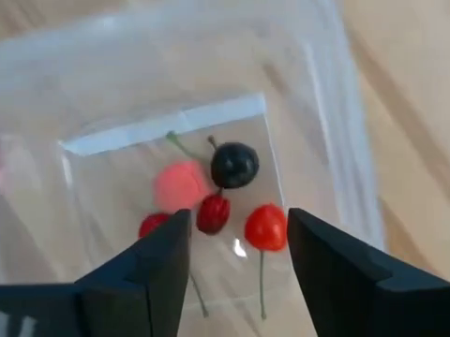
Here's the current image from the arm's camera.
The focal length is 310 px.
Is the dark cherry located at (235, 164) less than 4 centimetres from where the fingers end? No.
